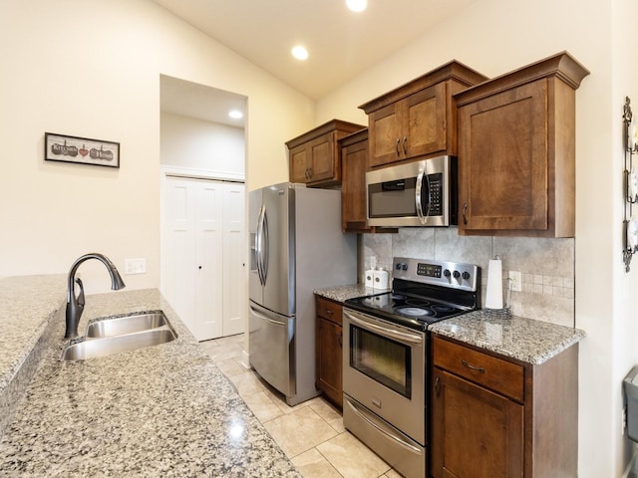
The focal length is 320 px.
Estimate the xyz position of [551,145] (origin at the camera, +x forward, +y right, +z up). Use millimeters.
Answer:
(1530, 1118, 448)

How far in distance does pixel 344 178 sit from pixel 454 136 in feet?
3.70

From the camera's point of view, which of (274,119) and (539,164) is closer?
(539,164)

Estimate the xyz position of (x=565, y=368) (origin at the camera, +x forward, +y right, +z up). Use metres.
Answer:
(1.58, 1.22, -0.64)

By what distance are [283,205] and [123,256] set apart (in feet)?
4.50

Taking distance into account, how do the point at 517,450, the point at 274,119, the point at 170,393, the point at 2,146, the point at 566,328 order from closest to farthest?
the point at 170,393
the point at 517,450
the point at 566,328
the point at 2,146
the point at 274,119

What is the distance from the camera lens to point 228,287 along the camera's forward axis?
4.33m

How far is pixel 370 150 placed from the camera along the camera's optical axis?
2.38 meters

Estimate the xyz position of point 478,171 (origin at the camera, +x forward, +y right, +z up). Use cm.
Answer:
(178, 90, 38)

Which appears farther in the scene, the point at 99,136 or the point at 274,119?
the point at 274,119

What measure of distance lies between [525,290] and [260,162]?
2.60m

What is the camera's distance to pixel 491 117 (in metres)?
1.72

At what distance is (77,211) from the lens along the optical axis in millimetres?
2426

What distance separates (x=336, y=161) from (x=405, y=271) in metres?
1.15

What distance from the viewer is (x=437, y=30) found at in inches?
94.6

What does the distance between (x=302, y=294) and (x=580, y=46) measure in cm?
234

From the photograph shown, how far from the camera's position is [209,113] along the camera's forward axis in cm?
385

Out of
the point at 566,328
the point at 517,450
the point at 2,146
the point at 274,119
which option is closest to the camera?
the point at 517,450

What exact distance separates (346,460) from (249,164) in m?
2.67

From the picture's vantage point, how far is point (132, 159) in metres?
2.63

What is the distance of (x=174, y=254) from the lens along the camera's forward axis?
3.94 m

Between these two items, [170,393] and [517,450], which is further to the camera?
[517,450]

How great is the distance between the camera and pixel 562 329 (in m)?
1.68
